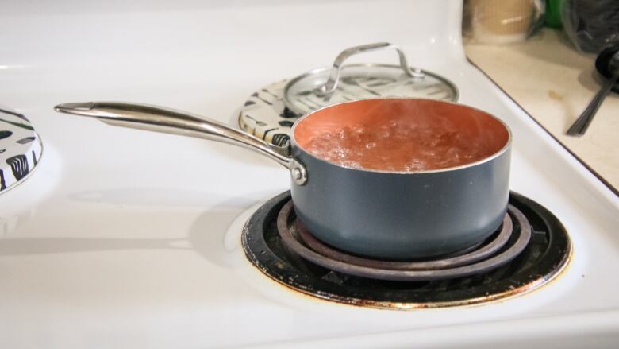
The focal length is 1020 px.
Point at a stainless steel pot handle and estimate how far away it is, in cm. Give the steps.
Location: (178, 128)
Opposite edges: (59, 104), (304, 166)
Size in pixels = √((304 - 59)² + (166 - 104)²) = 253 px
Physical size ≈ 18.5 cm
Distance = focal length × physical size / size in pixels = 1020 × 18.5 / 253 = 74.6 cm
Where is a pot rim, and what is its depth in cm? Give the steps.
Location: (417, 172)
Opposite edges: (290, 135), (511, 143)
Size in pixels = √((511 - 290)² + (143 - 135)²) = 221 px
Physical size ≈ 16.3 cm
Distance = focal length × physical size / size in pixels = 1020 × 16.3 / 221 = 75.2 cm
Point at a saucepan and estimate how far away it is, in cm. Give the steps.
Location: (375, 180)
Opposite edges: (58, 110), (505, 196)
Size in pixels = √((505 - 58)² + (196 - 110)²) = 455 px
Physical size ≈ 33.0 cm
Distance = focal length × physical size / size in pixels = 1020 × 33.0 / 455 = 74.0 cm
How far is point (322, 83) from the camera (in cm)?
112.0
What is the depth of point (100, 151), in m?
0.99
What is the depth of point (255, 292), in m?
0.72
